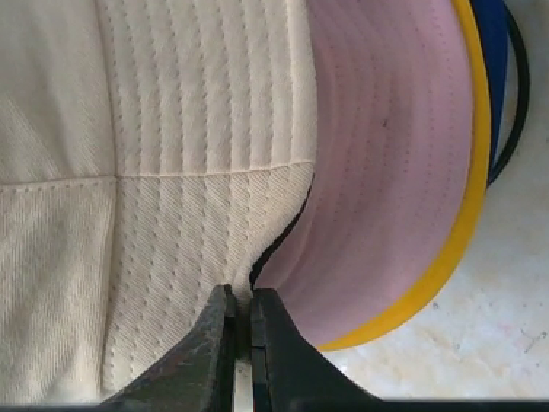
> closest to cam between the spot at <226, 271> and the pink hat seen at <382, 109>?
The spot at <226, 271>.
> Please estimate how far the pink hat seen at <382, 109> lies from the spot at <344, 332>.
Around 8.4 cm.
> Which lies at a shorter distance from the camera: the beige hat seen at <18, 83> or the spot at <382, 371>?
The beige hat seen at <18, 83>.
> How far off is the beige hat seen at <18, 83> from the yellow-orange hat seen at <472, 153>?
Around 15.2 cm.
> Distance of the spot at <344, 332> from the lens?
Around 21.7 cm.
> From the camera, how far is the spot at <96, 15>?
Around 16.7 cm.
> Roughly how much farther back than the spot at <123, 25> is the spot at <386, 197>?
Around 3.7 cm.
